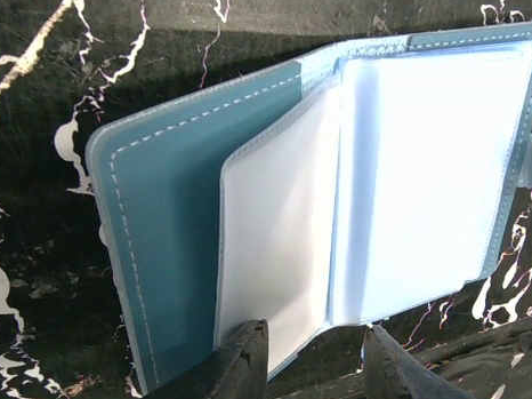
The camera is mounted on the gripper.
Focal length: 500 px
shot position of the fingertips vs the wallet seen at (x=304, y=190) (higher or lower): lower
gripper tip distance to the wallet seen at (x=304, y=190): 43 millimeters
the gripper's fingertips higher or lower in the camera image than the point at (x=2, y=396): higher
